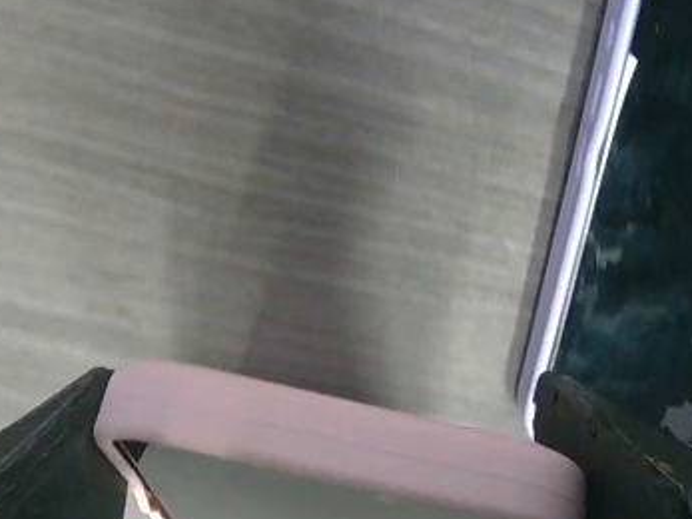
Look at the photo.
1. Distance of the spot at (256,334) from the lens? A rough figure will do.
21 centimetres
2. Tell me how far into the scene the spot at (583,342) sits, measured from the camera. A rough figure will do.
21 centimetres
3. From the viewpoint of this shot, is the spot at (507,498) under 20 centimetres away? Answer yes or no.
yes
